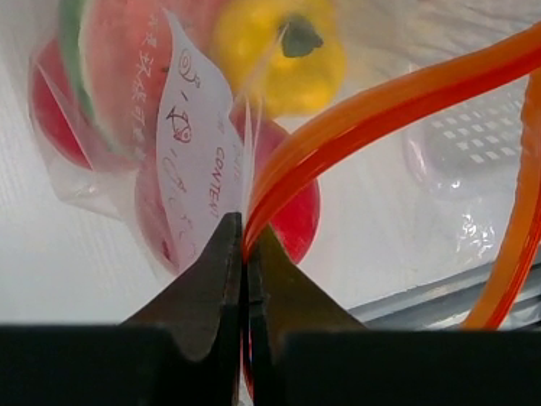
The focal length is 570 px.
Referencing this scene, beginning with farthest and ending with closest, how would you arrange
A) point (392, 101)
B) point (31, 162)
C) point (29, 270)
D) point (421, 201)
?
1. point (421, 201)
2. point (29, 270)
3. point (31, 162)
4. point (392, 101)

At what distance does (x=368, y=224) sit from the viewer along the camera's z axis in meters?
0.432

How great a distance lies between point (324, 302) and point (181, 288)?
2.4cm

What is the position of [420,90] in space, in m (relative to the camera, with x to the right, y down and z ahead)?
(0.032, -0.024, 0.120)

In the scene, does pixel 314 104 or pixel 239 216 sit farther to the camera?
pixel 314 104

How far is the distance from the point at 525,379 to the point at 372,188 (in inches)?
15.40

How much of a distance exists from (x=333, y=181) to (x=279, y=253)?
11.73 inches

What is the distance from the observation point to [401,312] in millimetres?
476

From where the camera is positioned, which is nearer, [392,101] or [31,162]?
[392,101]

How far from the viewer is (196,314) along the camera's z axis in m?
0.085

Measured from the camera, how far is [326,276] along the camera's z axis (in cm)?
43.8

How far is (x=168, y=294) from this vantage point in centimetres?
9.3

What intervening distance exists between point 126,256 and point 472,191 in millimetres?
223

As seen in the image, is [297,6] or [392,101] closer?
[392,101]

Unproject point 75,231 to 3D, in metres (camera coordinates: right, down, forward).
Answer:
(-0.125, 0.018, 0.362)

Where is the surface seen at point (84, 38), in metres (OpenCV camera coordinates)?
(-0.071, -0.063, 0.210)

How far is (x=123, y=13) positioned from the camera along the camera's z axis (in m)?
0.219

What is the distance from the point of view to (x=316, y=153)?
0.390ft

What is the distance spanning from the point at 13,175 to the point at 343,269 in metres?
0.245

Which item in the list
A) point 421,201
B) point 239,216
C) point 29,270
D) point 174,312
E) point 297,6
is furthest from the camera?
point 421,201

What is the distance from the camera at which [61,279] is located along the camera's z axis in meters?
0.372

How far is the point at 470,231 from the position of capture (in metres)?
0.466

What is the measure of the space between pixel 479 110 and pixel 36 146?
281mm
